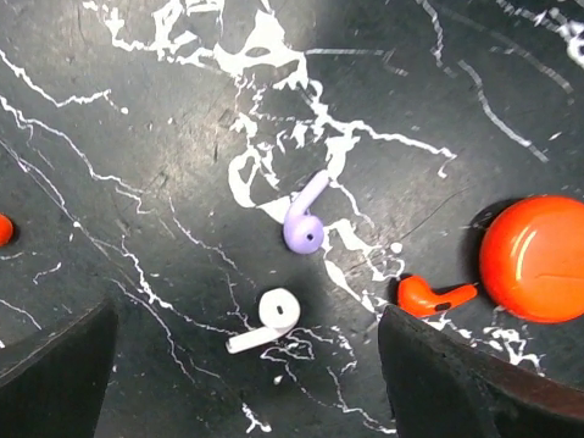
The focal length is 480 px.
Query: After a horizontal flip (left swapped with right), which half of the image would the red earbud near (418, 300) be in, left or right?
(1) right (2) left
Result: 2
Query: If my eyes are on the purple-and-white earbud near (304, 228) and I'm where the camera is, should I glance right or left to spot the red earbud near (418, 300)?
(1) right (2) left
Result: 1
